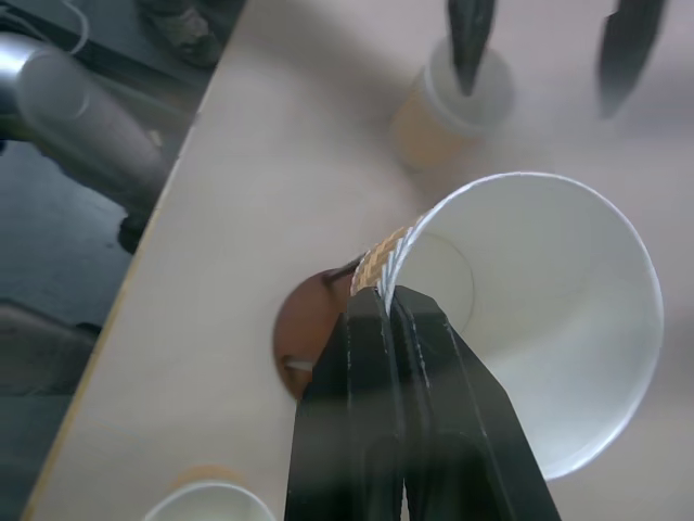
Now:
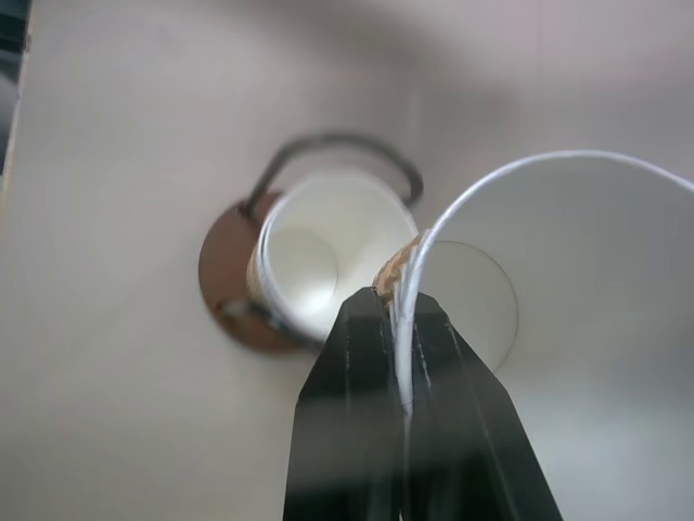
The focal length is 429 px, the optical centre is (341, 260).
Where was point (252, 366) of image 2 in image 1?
hidden
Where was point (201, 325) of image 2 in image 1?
[267, 373]
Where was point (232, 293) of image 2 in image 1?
[303, 352]
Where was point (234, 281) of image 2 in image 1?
[305, 341]
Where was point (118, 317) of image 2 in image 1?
[203, 349]
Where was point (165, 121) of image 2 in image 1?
[279, 194]
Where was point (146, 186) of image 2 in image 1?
[252, 244]
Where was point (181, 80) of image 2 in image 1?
[299, 165]
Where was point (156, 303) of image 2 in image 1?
[236, 344]
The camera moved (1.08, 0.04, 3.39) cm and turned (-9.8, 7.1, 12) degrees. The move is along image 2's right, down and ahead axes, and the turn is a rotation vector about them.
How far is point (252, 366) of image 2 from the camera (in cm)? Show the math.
Same point in image 1: hidden, so can't triangulate
Depth by eye ≈ 26.6 cm
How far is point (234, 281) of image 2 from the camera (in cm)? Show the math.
Same point in image 1: (305, 341)
Lens distortion: small
With the camera's turn undone = (305, 341) rotated by (9.8, -7.1, -12) degrees = (262, 279)
Shift in x = 262 - 234 = 28 px
Pixels from centre = 262 - 341 = -79 px
Depth = (focal length · move right - pixels from centre · move ahead) / shift = (429 · 1.08 - (-79) · 3.39) / 28 = (463.32 - (-267.81)) / 28 = 731.13 / 28 = 26.1 cm
